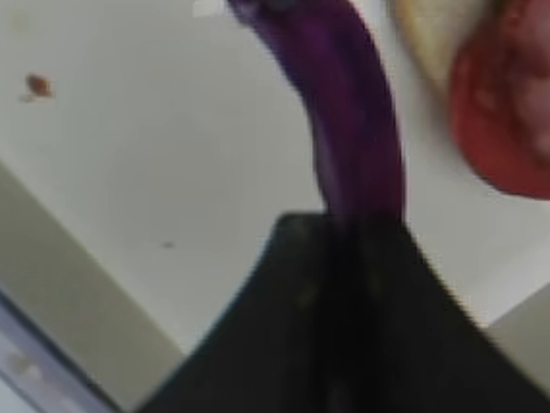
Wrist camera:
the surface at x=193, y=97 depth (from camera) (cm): 21.2
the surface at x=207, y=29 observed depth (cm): 20.5
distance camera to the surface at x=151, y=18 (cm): 20.3
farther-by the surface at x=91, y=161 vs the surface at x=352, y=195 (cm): 9.2
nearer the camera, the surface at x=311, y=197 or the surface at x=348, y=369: surface at x=348, y=369
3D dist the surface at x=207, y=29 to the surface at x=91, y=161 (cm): 4.0
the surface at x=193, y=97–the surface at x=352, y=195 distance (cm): 9.5
